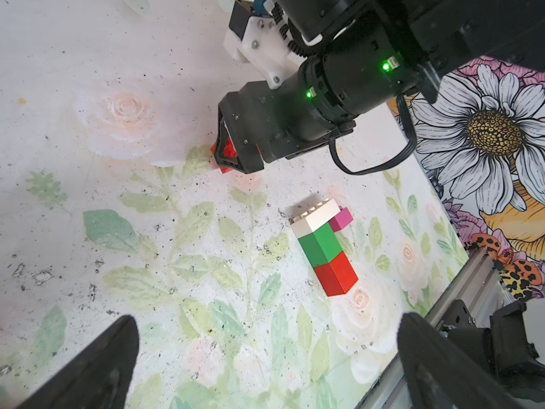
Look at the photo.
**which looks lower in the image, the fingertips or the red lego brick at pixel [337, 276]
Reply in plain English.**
In the image, the fingertips appear lower than the red lego brick at pixel [337, 276].

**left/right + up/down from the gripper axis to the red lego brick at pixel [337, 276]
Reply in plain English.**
The in-plane displacement from the gripper axis to the red lego brick at pixel [337, 276] amounts to 3.1 inches right and 6.5 inches down.

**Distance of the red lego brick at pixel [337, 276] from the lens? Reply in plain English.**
The camera is 13.1 inches from the red lego brick at pixel [337, 276].

